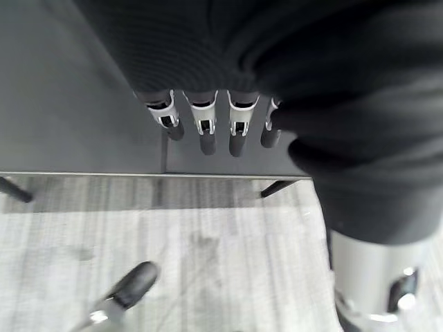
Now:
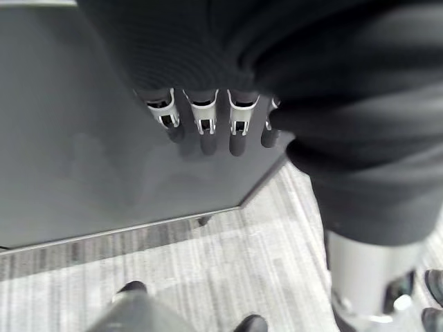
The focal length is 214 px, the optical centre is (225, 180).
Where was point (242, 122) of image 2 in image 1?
on the gripper
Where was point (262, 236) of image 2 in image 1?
[302, 219]
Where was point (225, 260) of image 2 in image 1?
[271, 232]
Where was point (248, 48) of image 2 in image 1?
on the gripper
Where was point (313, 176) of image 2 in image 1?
on the gripper
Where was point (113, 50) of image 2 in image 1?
on the gripper
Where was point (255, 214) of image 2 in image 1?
[297, 201]
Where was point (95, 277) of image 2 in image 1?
[170, 224]
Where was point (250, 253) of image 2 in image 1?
[291, 231]
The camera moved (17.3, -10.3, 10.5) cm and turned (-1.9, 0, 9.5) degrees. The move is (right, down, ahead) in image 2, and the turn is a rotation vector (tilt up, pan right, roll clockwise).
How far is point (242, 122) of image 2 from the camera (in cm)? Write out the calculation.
In image 1: it moves with the camera, so can't triangulate
Depth ≈ 13.8 cm
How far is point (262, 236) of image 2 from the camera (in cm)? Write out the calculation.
In image 1: (302, 219)
Lens distortion: small
Without the rotation = (302, 219) rotated by (1.9, 0, -9.5) degrees = (306, 199)
Disparity in x = 306 - 262 = 44 px
Pixels from centre = 306 - 225 = 81 px
Depth = (focal length * move right - pixels from centre * move ahead) / disparity = (214 * 17.3 - 81 * 10.5) / 44 = (3702.2 - 850.5) / 44 = 2851.7 / 44 = 64.8 cm
